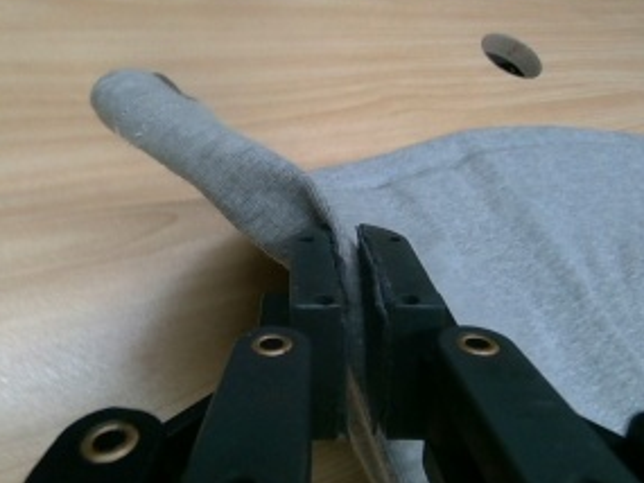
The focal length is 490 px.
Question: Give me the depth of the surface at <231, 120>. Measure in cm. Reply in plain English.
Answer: The distance between the lens and the surface at <231, 120> is 25.6 centimeters.

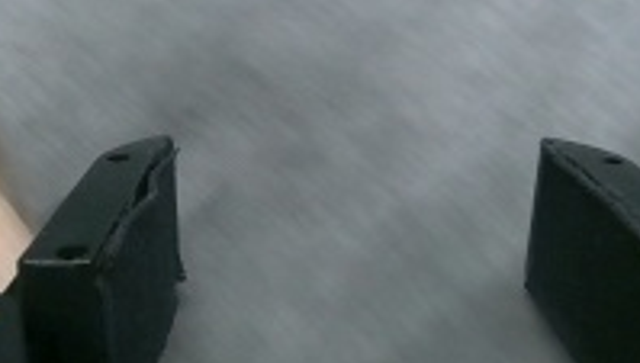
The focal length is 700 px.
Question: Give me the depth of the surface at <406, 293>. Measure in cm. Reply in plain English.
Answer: The distance between the lens and the surface at <406, 293> is 10.4 centimeters.

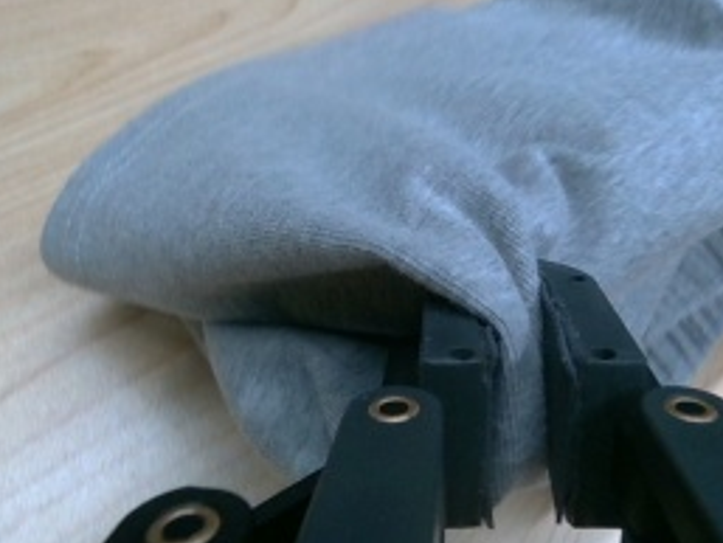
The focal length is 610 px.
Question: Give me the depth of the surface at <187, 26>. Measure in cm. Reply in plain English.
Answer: The distance between the lens and the surface at <187, 26> is 23.6 centimeters.

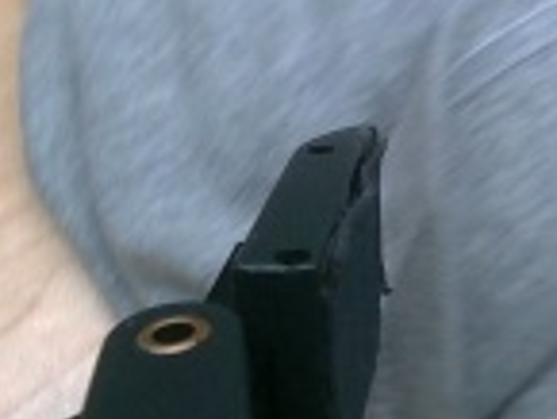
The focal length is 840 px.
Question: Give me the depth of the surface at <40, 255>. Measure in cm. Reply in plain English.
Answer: The distance between the lens and the surface at <40, 255> is 18.9 centimeters.

